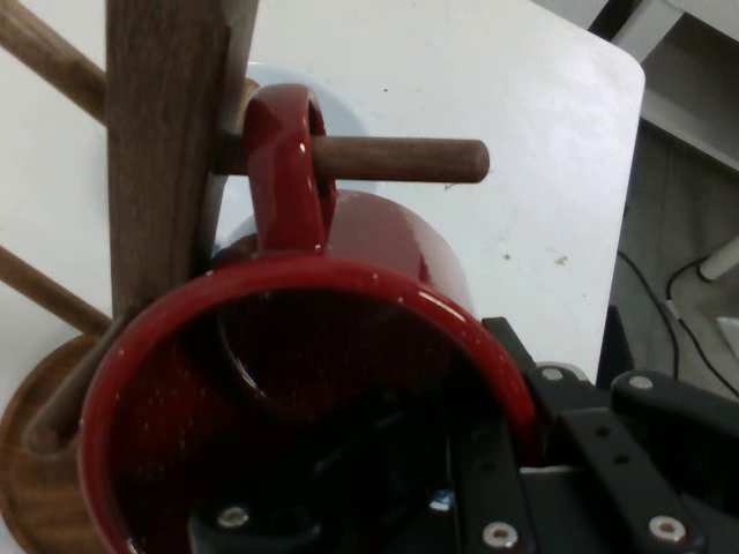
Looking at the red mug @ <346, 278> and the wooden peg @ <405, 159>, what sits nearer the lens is the red mug.
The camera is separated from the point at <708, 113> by 51 inches.
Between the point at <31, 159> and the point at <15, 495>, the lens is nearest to the point at <15, 495>.
